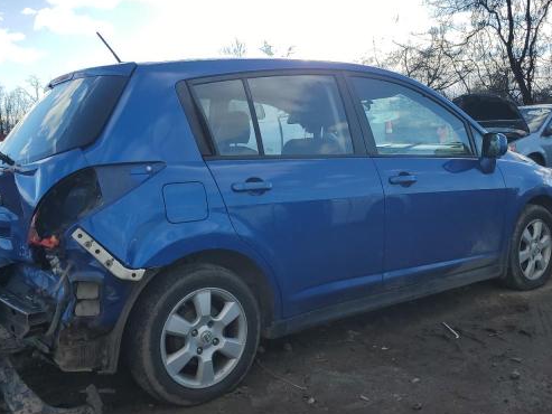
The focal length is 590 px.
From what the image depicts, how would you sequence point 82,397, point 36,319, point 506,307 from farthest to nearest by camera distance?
point 506,307 > point 82,397 > point 36,319

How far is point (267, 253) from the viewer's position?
3252mm

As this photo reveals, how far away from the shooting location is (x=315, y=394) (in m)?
3.23

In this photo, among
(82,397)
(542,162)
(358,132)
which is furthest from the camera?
(542,162)

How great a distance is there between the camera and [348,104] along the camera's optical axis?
382 cm

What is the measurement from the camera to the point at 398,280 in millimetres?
3940

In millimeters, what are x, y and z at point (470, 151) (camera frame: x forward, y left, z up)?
(4538, -1487, 422)

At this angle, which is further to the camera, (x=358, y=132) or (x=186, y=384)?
(x=358, y=132)

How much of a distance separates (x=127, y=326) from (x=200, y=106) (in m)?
1.24

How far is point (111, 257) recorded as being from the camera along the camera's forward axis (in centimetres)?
271

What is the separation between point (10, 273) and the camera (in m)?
3.06

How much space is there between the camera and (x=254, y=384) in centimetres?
336

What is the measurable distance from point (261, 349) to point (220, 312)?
83 cm

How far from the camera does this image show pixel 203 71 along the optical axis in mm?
3291

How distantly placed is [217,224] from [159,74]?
87 cm

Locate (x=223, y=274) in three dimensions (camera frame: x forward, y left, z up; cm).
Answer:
(310, 28, -36)

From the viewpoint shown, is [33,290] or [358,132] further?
[358,132]

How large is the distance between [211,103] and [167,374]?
1.48 meters

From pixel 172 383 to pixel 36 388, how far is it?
0.93 meters

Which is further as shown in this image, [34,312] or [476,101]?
[476,101]

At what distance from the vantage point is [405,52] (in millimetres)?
29418

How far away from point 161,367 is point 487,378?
74.0 inches

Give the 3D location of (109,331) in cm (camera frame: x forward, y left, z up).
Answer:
(278, 80, -60)
